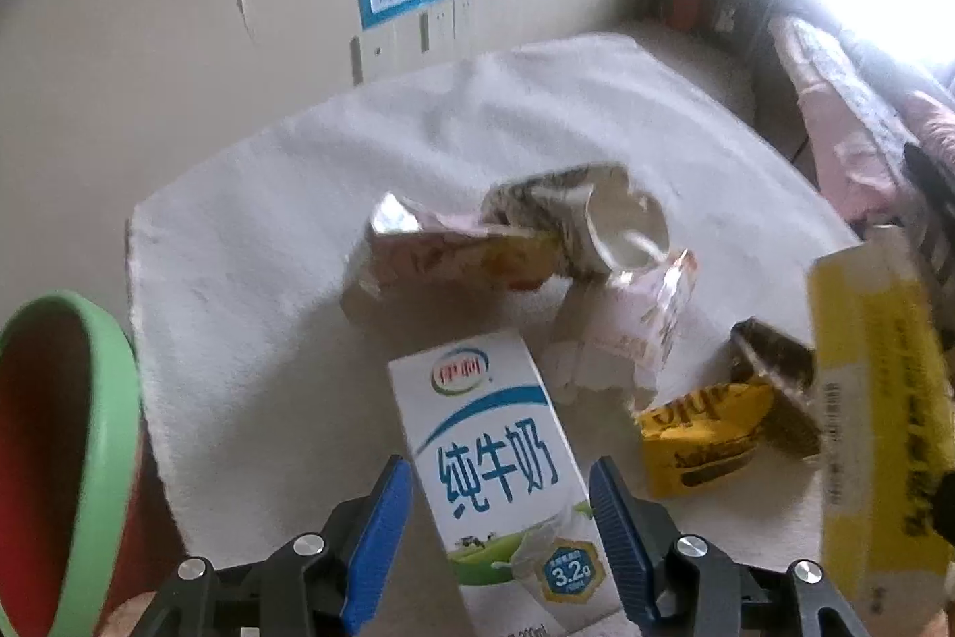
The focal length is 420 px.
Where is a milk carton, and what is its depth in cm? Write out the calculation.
Position in the image: (498, 474)
Edges: (432, 515), (575, 462)
Span in the image = √((575 - 432)² + (515 - 462)²) = 153 px
Actual span ≈ 4.7 cm
Depth = focal length × actual span / span in the image = 420 × 4.7 / 153 = 12.9 cm
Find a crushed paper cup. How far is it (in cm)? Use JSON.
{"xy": [610, 227], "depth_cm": 15.5}
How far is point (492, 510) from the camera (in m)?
0.120
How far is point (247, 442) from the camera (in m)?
0.158
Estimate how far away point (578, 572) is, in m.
0.114
